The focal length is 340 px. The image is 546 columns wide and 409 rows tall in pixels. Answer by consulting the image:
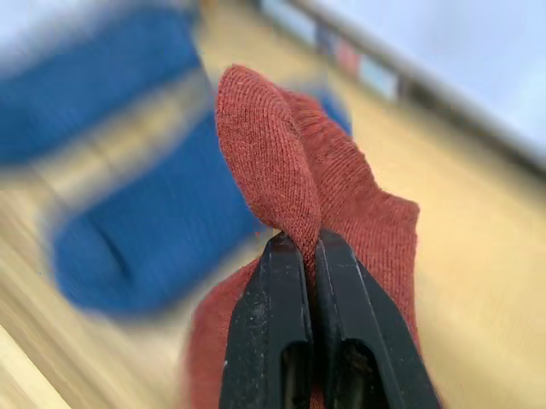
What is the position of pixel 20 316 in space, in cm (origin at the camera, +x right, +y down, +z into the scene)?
(-13.2, 6.0, 16.9)

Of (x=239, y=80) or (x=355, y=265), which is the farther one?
(x=239, y=80)

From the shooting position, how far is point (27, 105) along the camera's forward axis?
211mm

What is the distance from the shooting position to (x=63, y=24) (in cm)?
24.4

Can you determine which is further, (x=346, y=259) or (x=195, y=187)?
(x=195, y=187)

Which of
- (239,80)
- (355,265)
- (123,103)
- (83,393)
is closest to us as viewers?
(355,265)

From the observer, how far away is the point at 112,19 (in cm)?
25.0

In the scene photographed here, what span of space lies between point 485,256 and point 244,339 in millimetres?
178

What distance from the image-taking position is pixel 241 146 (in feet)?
0.327

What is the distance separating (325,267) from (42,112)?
22.3cm

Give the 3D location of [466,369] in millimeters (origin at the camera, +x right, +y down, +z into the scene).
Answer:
(94, 83, 161)

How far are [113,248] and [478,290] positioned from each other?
197mm

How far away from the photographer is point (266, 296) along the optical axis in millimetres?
68

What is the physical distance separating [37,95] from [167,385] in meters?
0.199

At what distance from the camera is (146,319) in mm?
168

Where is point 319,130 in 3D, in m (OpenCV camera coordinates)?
(0.016, -0.025, 0.121)

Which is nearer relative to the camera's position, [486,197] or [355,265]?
[355,265]

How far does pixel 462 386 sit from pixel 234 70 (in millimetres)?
175

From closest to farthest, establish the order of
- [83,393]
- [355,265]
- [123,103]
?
[355,265]
[83,393]
[123,103]

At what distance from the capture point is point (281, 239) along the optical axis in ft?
0.290

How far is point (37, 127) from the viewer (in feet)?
0.677

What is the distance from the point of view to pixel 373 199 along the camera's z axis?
12.1cm
